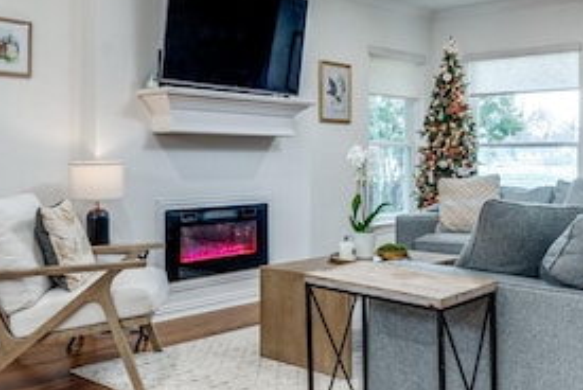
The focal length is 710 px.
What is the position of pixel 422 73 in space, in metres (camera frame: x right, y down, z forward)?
(1.37, -1.27, 7.25)

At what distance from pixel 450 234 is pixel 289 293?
229 centimetres

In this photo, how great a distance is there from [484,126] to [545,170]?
0.75 m

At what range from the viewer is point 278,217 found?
217 inches

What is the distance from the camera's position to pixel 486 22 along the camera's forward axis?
6873 millimetres

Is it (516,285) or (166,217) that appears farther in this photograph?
(166,217)

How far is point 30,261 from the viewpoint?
3.33 meters

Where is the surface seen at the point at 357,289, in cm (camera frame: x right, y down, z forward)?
(22, 31, 236)

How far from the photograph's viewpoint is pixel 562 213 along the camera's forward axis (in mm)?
2486

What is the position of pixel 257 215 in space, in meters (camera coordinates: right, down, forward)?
(-0.25, 0.14, 5.31)

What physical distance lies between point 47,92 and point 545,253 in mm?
3074

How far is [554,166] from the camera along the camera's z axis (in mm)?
6575

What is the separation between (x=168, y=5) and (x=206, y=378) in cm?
232

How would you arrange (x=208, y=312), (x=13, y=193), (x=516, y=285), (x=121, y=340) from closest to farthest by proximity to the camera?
(x=516, y=285), (x=121, y=340), (x=13, y=193), (x=208, y=312)

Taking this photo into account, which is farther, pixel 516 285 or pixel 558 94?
pixel 558 94

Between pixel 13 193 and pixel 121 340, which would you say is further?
pixel 13 193

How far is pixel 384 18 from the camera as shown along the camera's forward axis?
6.70 meters

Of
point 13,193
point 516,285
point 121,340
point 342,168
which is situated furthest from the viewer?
point 342,168

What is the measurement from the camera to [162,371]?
3546 mm

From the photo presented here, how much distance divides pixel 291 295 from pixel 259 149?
193 cm

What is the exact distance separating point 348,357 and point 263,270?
0.68m

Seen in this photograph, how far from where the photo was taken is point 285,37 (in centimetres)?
517

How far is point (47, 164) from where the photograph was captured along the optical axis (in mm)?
4256
